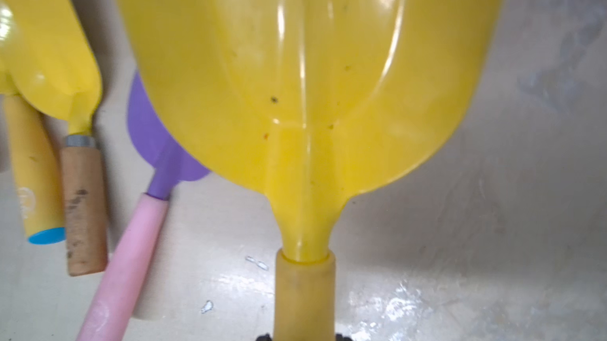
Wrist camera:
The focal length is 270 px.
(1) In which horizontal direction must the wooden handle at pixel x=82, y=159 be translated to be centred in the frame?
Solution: right
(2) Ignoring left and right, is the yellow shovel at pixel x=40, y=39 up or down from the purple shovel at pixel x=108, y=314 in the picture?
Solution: up
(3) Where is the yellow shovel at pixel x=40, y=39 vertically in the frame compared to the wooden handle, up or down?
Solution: up
